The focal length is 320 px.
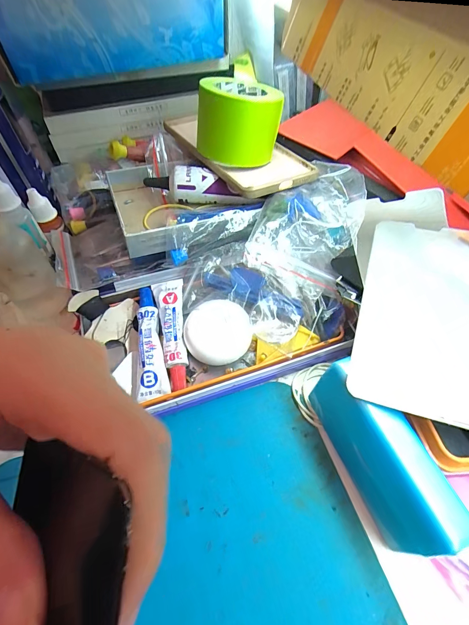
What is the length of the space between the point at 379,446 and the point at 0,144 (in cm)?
32.1

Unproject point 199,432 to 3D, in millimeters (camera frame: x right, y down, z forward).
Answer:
(-21, 75, 197)

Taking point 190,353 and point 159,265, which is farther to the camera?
point 159,265

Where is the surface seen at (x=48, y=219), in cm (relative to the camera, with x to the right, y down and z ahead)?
(-16.1, -8.1, 27.5)

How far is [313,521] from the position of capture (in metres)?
0.172

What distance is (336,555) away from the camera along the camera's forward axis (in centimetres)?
16.3

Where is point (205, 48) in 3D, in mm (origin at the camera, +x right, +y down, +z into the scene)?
(-26, -238, 286)

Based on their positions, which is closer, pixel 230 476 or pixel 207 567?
pixel 207 567

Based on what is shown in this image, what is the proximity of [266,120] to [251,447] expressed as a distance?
0.764 feet

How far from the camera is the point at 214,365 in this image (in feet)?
0.717

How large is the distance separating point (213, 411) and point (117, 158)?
9.66 inches

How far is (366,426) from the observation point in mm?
155

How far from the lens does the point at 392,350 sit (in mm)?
175

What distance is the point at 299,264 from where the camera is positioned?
213 millimetres

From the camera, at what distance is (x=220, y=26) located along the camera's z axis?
0.288 metres

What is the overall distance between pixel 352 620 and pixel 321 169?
0.944 ft

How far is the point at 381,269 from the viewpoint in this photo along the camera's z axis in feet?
0.691

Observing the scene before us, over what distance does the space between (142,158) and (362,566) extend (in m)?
0.340

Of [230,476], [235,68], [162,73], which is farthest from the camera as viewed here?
[235,68]

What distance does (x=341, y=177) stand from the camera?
0.251m

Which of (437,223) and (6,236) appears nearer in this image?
(6,236)

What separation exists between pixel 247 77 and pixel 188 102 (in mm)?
88

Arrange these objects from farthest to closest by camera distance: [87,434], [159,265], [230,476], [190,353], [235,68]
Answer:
[235,68] > [159,265] > [190,353] > [230,476] > [87,434]
